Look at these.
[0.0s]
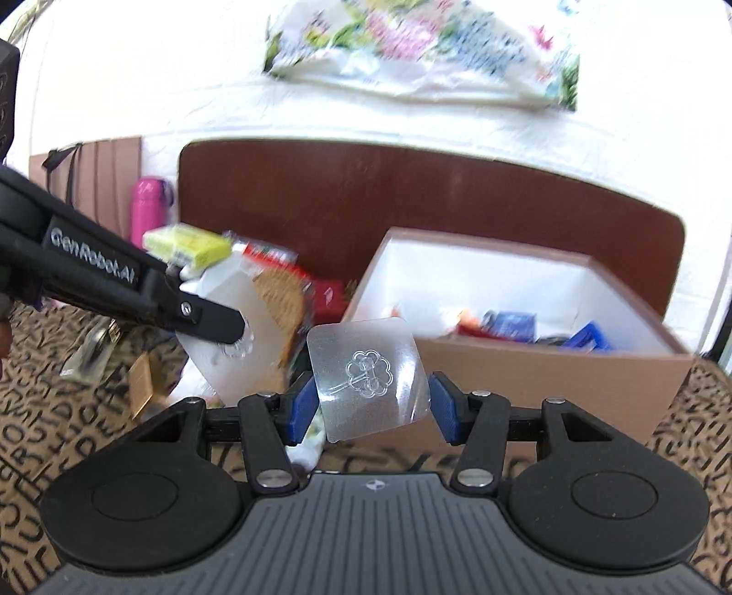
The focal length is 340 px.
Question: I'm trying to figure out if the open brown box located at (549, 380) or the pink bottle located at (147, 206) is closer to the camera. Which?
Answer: Should be the open brown box.

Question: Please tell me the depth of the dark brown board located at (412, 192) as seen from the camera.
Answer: Approximately 455 mm.

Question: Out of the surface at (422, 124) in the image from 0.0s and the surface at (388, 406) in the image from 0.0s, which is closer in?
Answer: Going with the surface at (388, 406) in the image from 0.0s.

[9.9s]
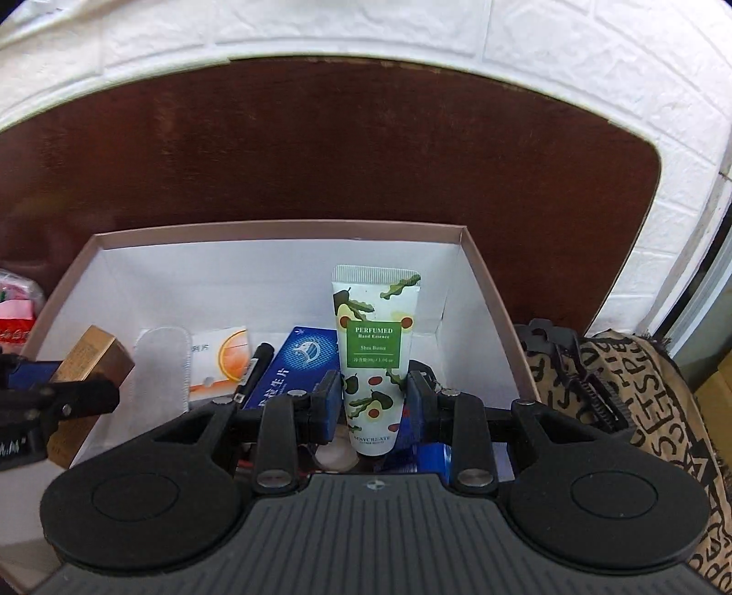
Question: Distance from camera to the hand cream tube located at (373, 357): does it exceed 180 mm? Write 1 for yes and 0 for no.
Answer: 0

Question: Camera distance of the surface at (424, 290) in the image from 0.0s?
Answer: It's roughly 484 mm from the lens.

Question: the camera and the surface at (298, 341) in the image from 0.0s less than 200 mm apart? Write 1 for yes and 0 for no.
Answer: 0

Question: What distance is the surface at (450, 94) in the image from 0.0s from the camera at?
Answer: The surface at (450, 94) in the image from 0.0s sits about 407 mm away.

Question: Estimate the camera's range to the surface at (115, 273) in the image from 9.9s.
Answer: Its depth is about 234 mm.

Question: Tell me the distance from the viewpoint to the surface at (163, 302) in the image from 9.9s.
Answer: About 262 mm.

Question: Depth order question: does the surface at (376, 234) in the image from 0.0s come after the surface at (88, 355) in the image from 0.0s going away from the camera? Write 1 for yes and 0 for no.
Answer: 1

